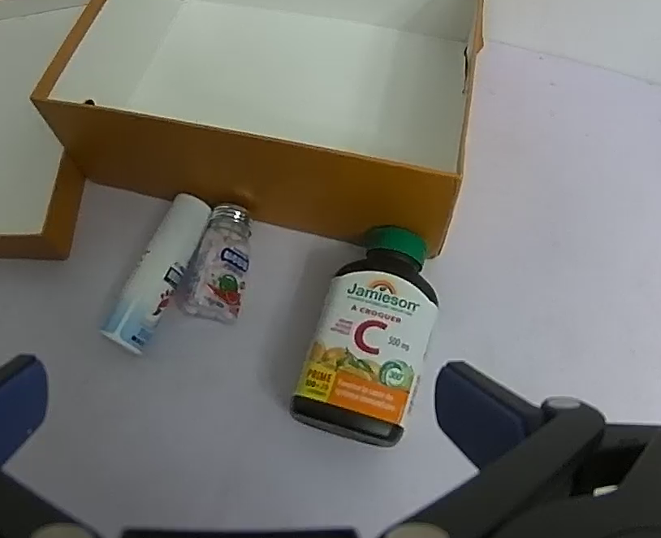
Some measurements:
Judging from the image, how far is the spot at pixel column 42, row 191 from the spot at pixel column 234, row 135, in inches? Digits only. 9.4
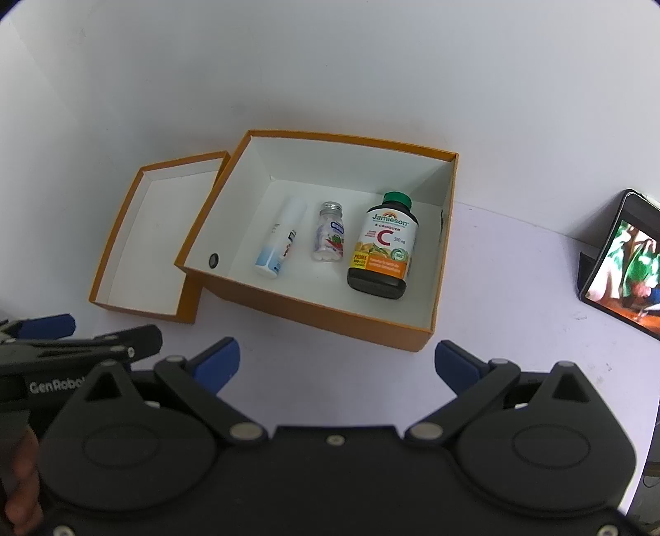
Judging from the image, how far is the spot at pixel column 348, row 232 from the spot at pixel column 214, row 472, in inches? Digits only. 17.2
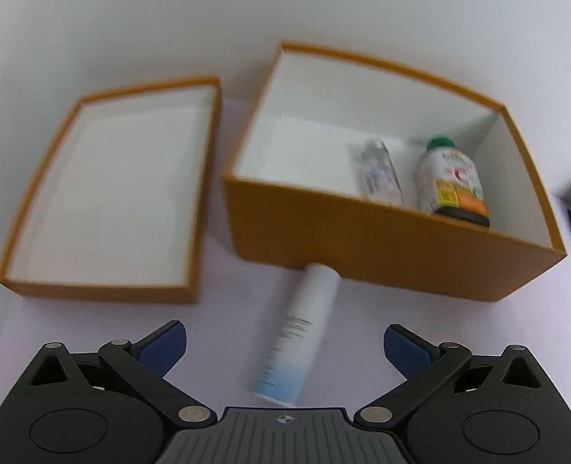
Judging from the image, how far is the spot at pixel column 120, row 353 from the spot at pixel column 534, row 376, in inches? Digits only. 4.9
